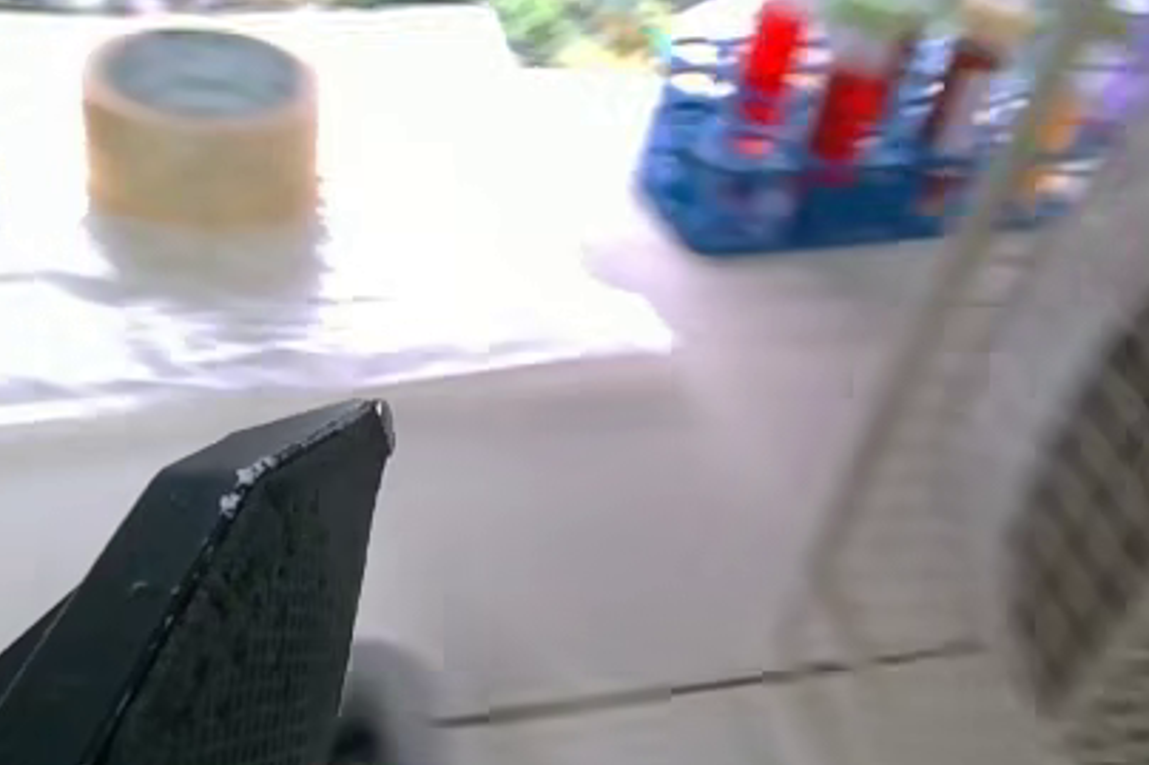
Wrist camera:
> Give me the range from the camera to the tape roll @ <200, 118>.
15.5in
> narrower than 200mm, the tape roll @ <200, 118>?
yes
